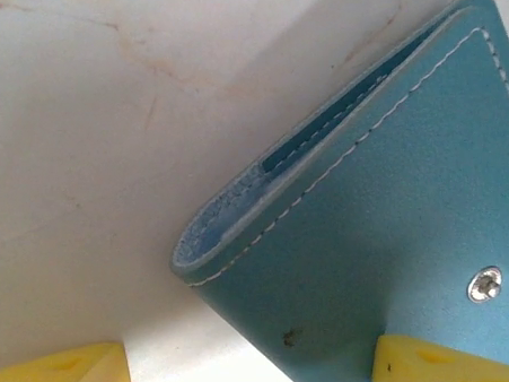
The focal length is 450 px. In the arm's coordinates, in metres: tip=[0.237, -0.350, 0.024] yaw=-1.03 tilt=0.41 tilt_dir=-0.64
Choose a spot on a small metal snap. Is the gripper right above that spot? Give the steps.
Small metal snap: pixel (484, 286)
Spot straight below the gripper: (234, 339)
Gap right in the picture: about 0.050 m
Gap up in the picture: about 0.013 m
Picture right, in the arm's axes = (cos(yaw), sin(yaw)) = (cos(-1.03), sin(-1.03)) = (0.515, -0.857)
Picture up, in the arm's axes = (-sin(yaw), cos(yaw)) = (0.857, 0.515)
Move = gap right * picture right + gap up * picture up = 0.050 * (0.515, -0.857) + 0.013 * (0.857, 0.515) = (0.037, -0.036) m
New position = tip + move = (0.237, -0.350) + (0.037, -0.036) = (0.274, -0.386) m
Length of the move = sqrt(0.037^2 + (-0.036)^2) = 0.052 m
Lined up (within 0.02 m)? 0.052 >= 0.02, so no
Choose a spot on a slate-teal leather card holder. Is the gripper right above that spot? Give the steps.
Slate-teal leather card holder: pixel (422, 179)
Spot straight below the gripper: (234, 339)
Gap right in the picture: about 0.030 m
Gap up in the picture: about 0.039 m
Picture right, in the arm's axes = (cos(yaw), sin(yaw)) = (cos(-1.03), sin(-1.03)) = (0.515, -0.857)
Picture up, in the arm's axes = (-sin(yaw), cos(yaw)) = (0.857, 0.515)
Move = gap right * picture right + gap up * picture up = 0.030 * (0.515, -0.857) + 0.039 * (0.857, 0.515) = (0.049, -0.006) m
New position = tip + move = (0.237, -0.350) + (0.049, -0.006) = (0.286, -0.356) m
Length of the move = sqrt(0.049^2 + (-0.006)^2) = 0.049 m
Lined up (within 0.02 m)? 0.049 >= 0.02, so no
